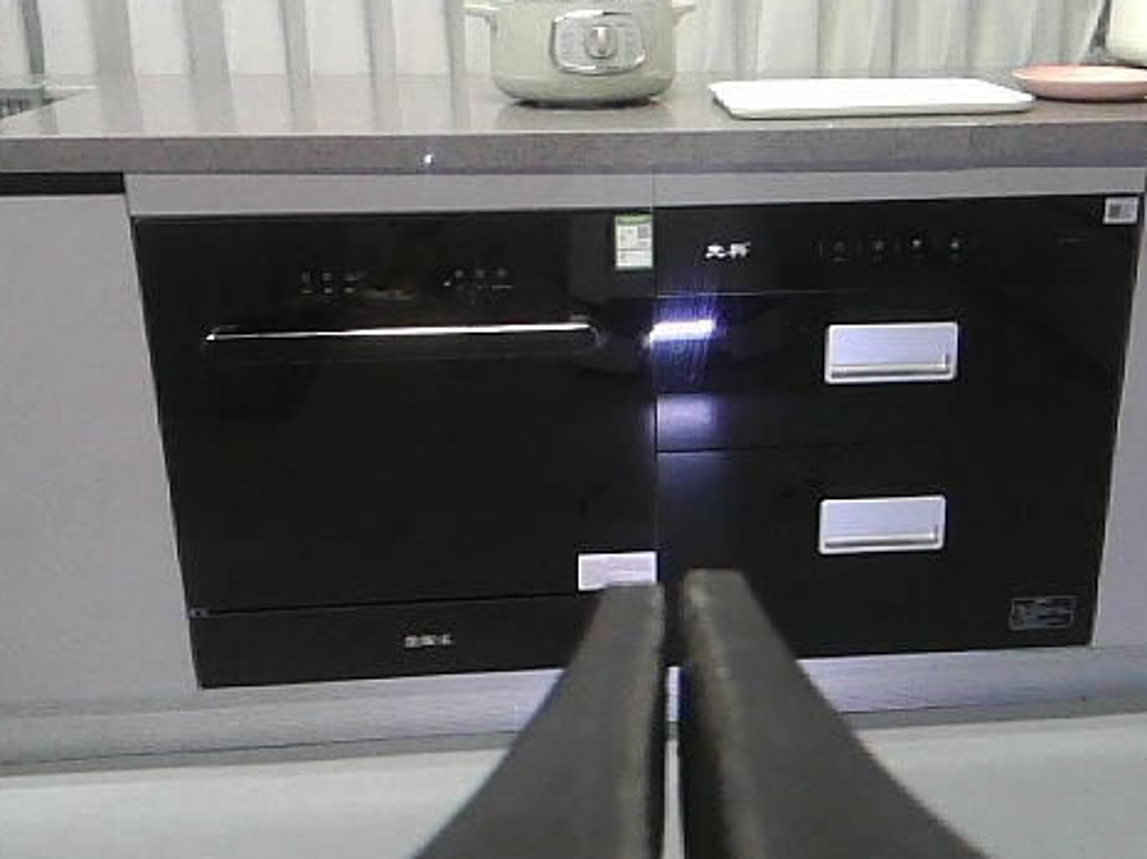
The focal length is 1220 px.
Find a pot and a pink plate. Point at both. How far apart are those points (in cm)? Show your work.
Pot: at (562, 45), depth: about 150.1 cm
Pink plate: at (1067, 82), depth: about 155.3 cm
Offset in the image plane: about 63.8 cm
Depth offset = 155.3 - 150.1 = 5.2 cm
Total distance = sqrt(offset in the image plane^2 + depth offset^2) = sqrt(63.8^2 + 5.2^2) = 64.0 cm
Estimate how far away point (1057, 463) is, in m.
1.578
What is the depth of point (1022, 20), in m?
2.005
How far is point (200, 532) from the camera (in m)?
1.495
